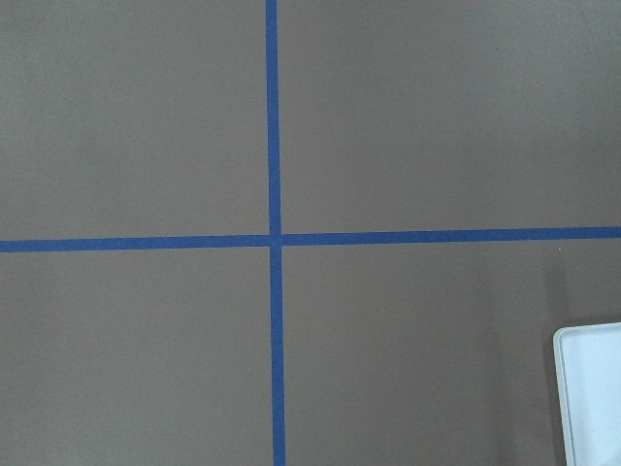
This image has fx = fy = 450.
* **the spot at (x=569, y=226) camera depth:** 386mm
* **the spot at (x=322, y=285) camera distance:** 378mm
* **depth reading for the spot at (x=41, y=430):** 363mm
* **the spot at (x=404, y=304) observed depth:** 378mm
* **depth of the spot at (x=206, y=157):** 384mm
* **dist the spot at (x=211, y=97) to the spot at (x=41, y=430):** 307mm
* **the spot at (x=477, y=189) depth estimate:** 387mm
